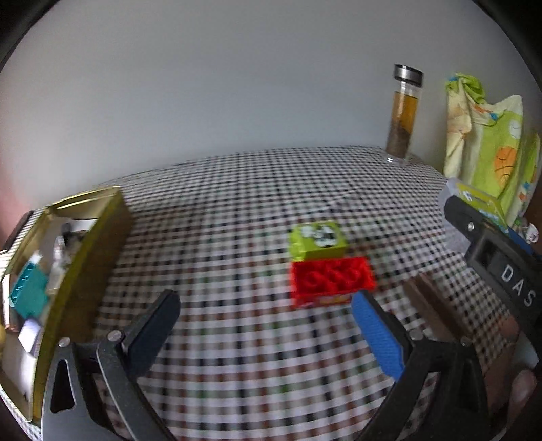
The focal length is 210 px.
* **the surface at column 148, row 79 distance from viewpoint (cm):** 25.2
* **camera depth of the surface at column 179, row 77 (cm):** 26.6
* **distance camera to the surface at column 429, row 150 (cm):** 43.0
